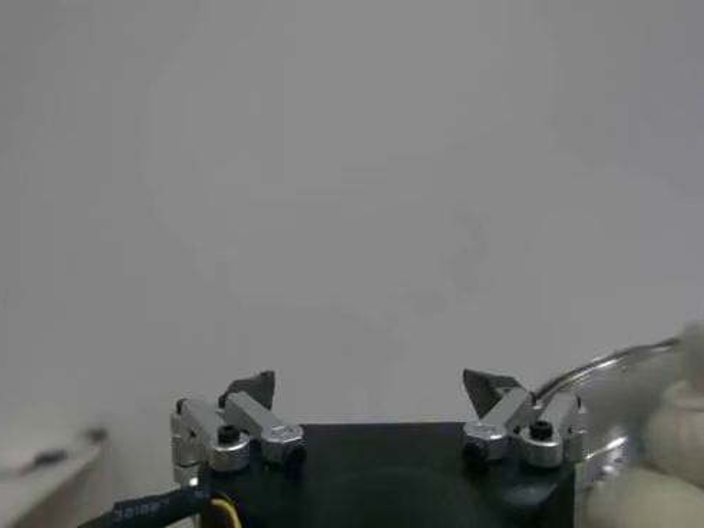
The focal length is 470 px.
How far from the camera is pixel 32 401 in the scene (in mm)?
632

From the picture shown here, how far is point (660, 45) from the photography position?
1.889 feet

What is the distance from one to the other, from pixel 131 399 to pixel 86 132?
36.2 cm

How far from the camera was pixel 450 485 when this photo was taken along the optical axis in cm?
14.0

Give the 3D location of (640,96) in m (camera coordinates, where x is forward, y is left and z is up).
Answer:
(0.580, -0.354, 0.205)

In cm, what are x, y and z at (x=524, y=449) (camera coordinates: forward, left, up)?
(15.6, -5.7, -6.2)

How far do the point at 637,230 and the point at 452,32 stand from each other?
1.109 ft

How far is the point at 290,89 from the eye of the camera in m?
0.606

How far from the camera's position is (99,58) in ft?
2.020

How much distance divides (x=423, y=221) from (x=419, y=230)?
12 millimetres

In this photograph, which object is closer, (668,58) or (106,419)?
(668,58)

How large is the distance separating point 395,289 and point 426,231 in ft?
0.273

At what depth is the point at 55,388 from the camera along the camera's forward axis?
631 mm

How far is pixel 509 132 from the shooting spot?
59.0cm

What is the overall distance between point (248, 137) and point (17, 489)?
0.508 metres

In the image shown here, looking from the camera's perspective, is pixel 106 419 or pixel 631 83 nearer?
pixel 631 83

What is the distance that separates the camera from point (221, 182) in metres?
0.614

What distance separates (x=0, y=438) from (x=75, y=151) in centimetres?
40.8

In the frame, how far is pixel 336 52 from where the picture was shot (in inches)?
23.66

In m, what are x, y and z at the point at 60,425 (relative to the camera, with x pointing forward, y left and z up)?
(0.631, 0.399, -0.220)
